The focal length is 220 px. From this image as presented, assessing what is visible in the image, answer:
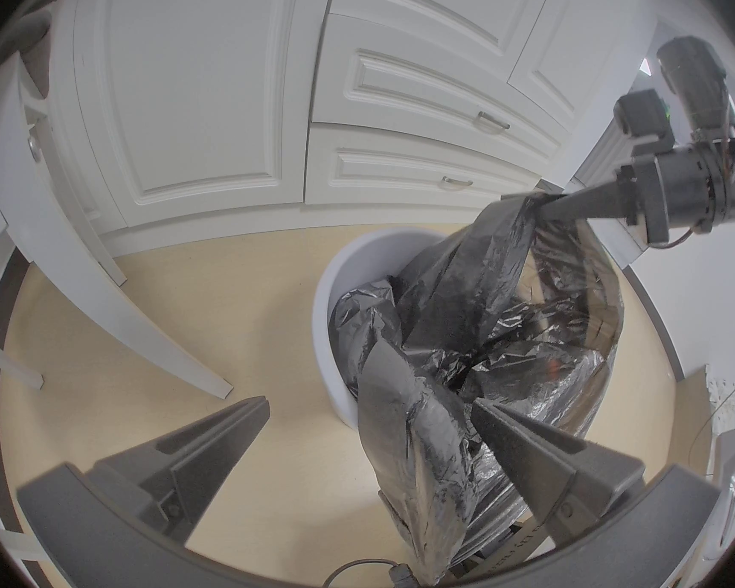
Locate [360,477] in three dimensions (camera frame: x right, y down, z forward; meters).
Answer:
(-0.010, 0.277, 0.275)

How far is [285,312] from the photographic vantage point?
40.4 cm

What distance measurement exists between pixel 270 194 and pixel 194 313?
0.923ft

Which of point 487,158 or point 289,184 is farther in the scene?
point 487,158

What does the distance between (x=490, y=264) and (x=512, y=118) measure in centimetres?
53.7

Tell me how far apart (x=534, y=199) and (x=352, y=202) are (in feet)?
1.413

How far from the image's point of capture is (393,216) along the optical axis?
23.68 inches

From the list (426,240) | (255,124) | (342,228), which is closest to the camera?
(426,240)

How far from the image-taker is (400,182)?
501 mm

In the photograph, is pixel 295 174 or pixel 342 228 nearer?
pixel 295 174

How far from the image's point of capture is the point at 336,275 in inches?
6.92

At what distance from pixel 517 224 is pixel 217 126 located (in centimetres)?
43.9

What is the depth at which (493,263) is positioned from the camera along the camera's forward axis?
0.149 meters

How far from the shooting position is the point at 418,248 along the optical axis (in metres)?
0.249

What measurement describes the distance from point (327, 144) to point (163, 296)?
0.448 meters

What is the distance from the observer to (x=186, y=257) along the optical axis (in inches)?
16.21

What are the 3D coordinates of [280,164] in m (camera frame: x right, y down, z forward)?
(-0.167, -0.247, 0.370)

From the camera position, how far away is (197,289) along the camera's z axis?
38.0 cm

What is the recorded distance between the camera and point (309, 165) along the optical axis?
15.36 inches

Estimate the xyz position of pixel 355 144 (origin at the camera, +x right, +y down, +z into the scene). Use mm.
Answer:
(-24, -293, 381)

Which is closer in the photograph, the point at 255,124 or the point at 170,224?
the point at 255,124

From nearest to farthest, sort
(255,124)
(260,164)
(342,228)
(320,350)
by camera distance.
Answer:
(320,350), (255,124), (260,164), (342,228)

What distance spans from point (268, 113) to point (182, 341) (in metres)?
0.419
